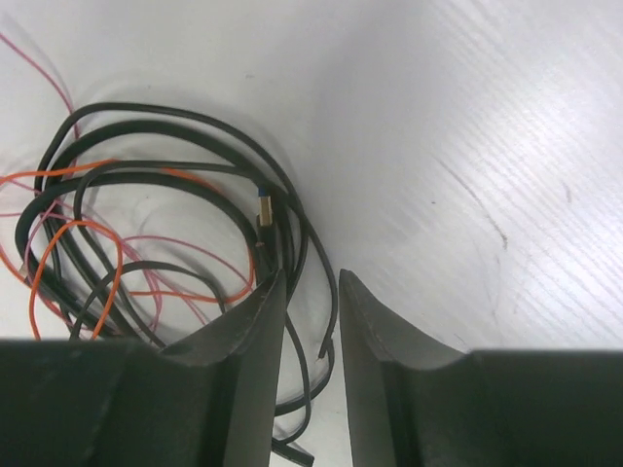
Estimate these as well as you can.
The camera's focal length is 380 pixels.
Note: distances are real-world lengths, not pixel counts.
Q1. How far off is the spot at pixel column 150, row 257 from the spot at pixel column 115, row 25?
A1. About 10.5 cm, straight-line.

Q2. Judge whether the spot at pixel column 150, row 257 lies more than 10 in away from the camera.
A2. no

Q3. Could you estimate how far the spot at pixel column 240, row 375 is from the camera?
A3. About 6.2 cm.

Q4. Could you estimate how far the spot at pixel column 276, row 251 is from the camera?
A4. 16.2 cm from the camera.

